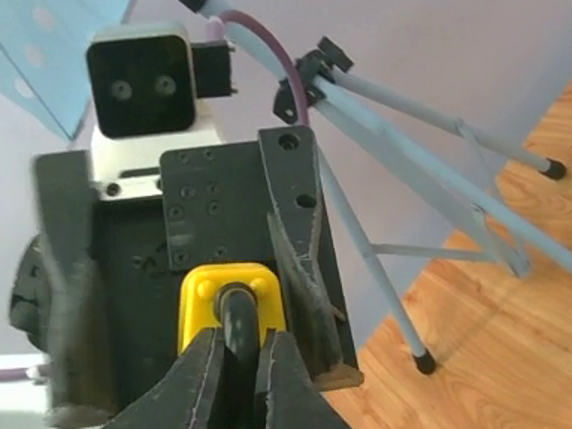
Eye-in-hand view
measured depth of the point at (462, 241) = 763 mm
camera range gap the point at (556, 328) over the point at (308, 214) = 345 mm
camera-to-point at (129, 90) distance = 258 mm
